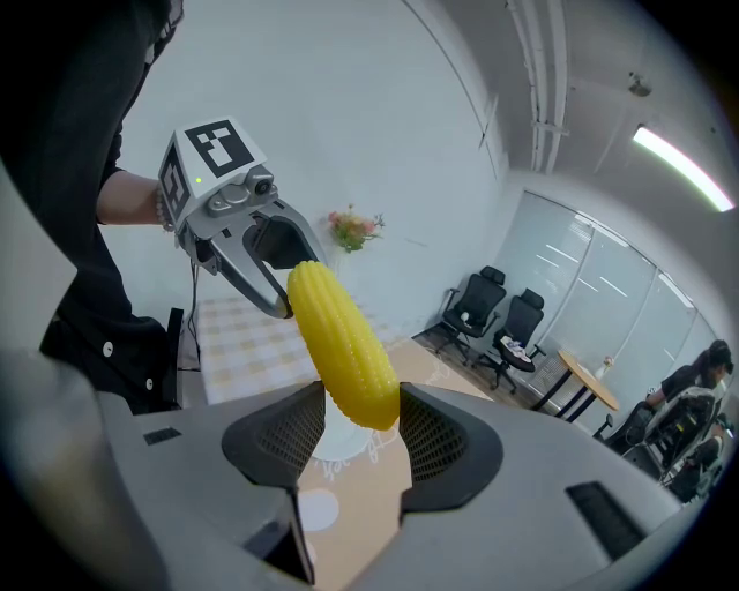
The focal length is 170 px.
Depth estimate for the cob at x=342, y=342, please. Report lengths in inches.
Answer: 4.0
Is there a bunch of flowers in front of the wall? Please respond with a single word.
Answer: Yes
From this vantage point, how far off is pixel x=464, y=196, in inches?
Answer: 44.4
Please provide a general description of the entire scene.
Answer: A gripper in the foreground holds a yellow corn cob, while a second gripper with black-and-white markers is positioned close to it. A table with a checked cloth stands by a pale wall decorated with flowers. Office chairs, a small wooden table and glass panels are visible in the background.
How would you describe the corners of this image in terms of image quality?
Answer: Dark, with fisheye vignetting
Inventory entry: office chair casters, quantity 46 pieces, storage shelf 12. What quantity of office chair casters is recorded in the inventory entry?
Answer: The recorded quantity is 46 pieces.
